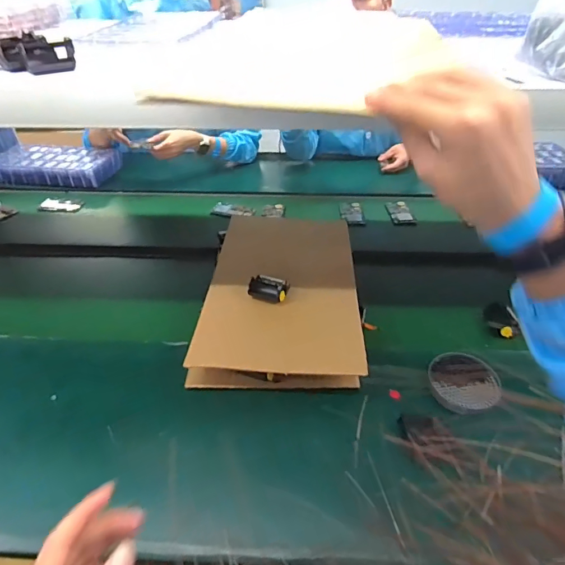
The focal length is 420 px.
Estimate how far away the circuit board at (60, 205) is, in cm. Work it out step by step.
Edge pixels: (40, 204), (81, 208)
Physical span ≈ 12.8 cm
Span in the image = sqrt((81 - 40)^2 + (208 - 204)^2) = 41 px
Distance = focal length * physical span / span in the image = 420 * 12.8 / 41 = 131.1 cm
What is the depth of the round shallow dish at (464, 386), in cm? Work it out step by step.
Edge pixels: (429, 383), (501, 383)
Physical span ≈ 12.1 cm
Span in the image = 501 - 429 = 72 px
Distance = focal length * physical span / span in the image = 420 * 12.1 / 72 = 70.6 cm
